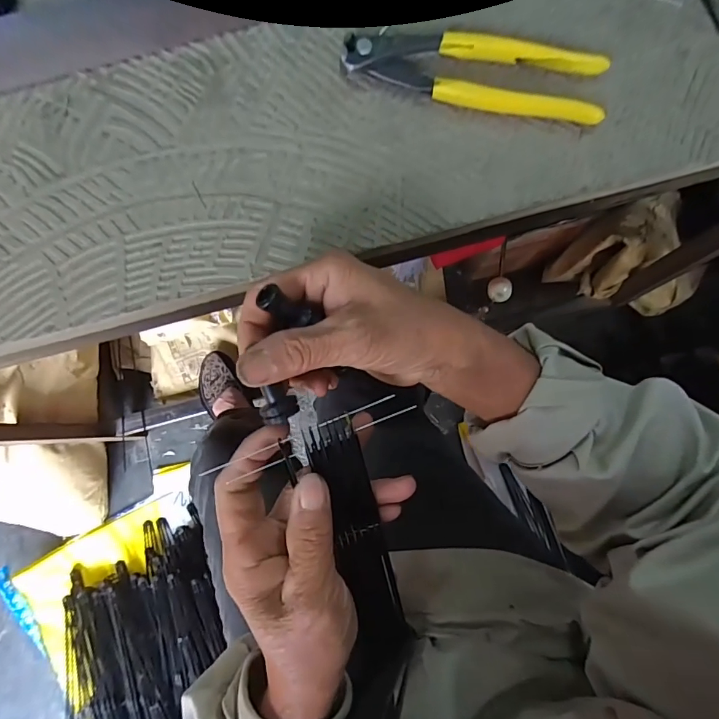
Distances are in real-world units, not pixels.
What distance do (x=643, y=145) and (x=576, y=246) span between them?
0.73m

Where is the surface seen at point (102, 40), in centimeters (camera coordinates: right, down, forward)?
(-16.7, -20.8, 28.5)

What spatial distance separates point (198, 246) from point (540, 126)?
227 mm

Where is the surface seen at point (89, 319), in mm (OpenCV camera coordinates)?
(-160, -24, 259)

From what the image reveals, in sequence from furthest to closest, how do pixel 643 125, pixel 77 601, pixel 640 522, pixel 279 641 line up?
1. pixel 77 601
2. pixel 643 125
3. pixel 640 522
4. pixel 279 641

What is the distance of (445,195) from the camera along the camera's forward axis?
0.882 ft

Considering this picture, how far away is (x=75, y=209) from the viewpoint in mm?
271

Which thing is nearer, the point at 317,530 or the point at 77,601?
the point at 317,530

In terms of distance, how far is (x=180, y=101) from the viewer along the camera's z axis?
11.20 inches

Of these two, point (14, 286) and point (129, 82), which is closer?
point (14, 286)

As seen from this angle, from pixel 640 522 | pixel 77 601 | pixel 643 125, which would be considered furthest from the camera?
pixel 77 601

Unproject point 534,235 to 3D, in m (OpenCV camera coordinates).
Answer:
(0.354, -0.251, 0.882)

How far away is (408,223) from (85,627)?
1147mm

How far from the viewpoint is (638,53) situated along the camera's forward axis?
0.29 metres

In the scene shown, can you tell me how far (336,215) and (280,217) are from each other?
34mm

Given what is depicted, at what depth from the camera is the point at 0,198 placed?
0.894ft

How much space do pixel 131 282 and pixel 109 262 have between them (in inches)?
0.78

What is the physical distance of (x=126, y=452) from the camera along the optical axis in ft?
3.38

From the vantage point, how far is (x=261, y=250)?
26.3cm

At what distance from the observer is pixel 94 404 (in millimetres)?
889

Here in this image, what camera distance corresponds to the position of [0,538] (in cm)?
102.1

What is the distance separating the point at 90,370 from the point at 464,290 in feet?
2.75

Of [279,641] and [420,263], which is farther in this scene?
[420,263]
